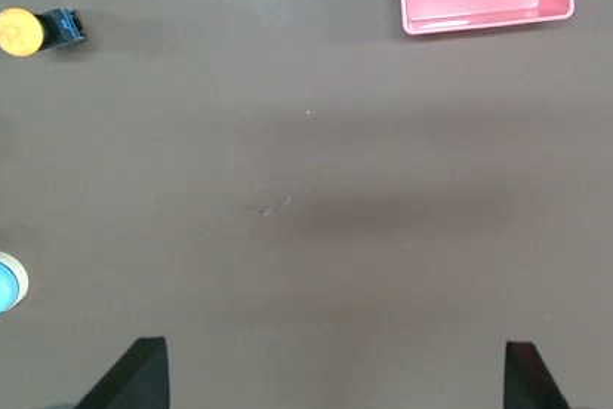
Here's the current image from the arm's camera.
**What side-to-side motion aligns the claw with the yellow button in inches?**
Left 11.0 inches.

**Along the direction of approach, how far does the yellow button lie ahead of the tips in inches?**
About 12.6 inches.

